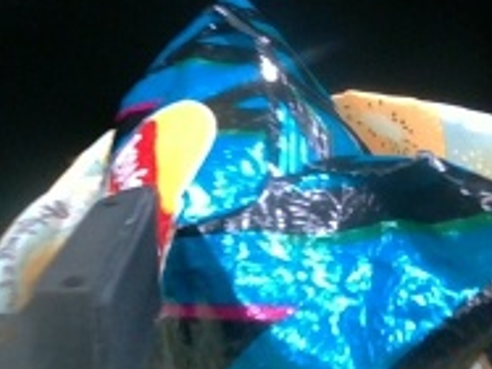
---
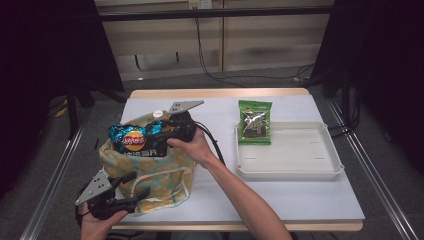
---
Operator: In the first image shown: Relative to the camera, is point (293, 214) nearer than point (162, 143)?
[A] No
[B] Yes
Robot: B
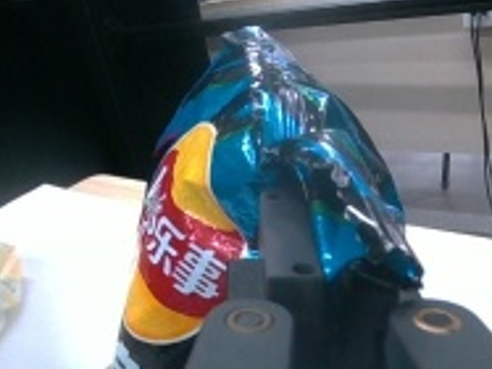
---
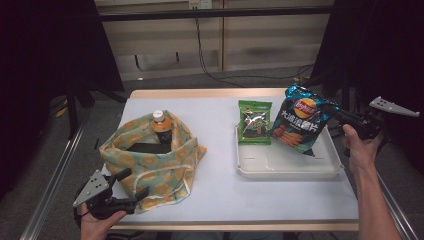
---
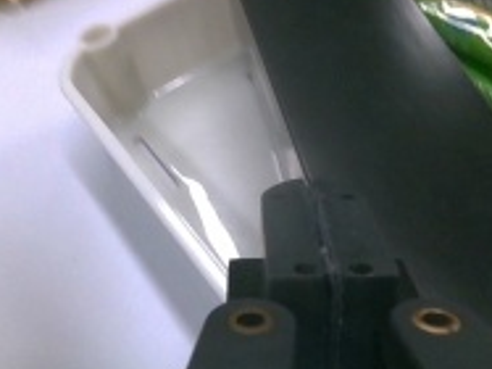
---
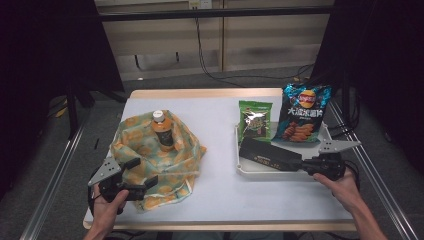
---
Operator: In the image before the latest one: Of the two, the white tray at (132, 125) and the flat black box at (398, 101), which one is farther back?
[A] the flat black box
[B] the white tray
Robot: B
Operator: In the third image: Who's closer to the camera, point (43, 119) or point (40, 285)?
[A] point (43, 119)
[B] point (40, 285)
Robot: B
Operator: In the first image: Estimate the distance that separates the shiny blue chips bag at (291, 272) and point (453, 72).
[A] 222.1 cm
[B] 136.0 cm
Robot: B
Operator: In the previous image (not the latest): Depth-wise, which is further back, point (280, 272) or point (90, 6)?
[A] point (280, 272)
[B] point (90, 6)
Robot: B
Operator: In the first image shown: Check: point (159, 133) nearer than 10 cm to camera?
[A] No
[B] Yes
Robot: A
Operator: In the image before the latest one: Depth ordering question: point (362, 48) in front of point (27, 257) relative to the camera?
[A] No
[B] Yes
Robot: B
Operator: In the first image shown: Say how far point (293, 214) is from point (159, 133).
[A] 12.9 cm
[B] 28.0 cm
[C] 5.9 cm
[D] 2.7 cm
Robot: C
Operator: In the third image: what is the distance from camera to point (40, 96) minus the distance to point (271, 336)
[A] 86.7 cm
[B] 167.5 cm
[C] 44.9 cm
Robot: B
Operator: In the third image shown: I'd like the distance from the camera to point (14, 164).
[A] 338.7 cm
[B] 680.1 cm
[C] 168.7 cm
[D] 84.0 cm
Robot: C
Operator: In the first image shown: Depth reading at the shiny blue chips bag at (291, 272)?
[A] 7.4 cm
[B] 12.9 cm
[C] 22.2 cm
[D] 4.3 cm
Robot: A
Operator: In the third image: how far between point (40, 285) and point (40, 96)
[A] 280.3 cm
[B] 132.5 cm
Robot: B
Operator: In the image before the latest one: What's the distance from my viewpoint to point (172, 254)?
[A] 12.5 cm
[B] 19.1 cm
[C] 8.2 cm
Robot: B
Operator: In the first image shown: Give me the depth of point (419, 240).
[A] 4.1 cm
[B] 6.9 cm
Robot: B
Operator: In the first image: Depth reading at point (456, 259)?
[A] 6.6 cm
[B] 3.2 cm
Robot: A
